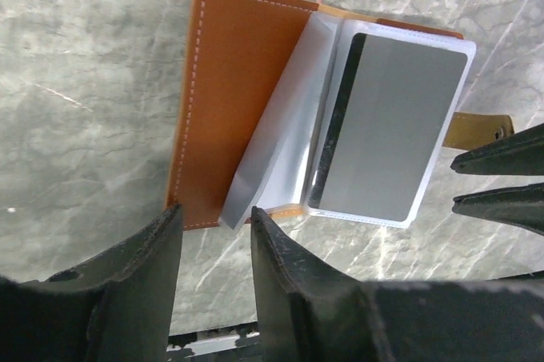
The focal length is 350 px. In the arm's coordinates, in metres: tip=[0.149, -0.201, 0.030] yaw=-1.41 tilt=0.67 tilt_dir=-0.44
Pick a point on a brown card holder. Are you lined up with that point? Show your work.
Brown card holder: pixel (249, 20)
Where the gripper would land if it went straight down: (200, 195)
Gap right in the image ≈ 0.021 m
Gap up in the image ≈ 0.079 m
Image right, in the arm's axes = (cos(yaw), sin(yaw)) = (cos(-1.41), sin(-1.41)) = (0.160, -0.987)
Image up, in the arm's axes = (-sin(yaw), cos(yaw)) = (0.987, 0.160)
Move = gap right × image right + gap up × image up = 0.021 × (0.160, -0.987) + 0.079 × (0.987, 0.160) = (0.081, -0.008) m
New position = tip + move = (0.149, -0.201) + (0.081, -0.008) = (0.230, -0.209) m
Distance to move = √(0.081² + (-0.008)²) = 0.081 m
Lined up (within 0.02 m)? 0.081 ≥ 0.02, so no
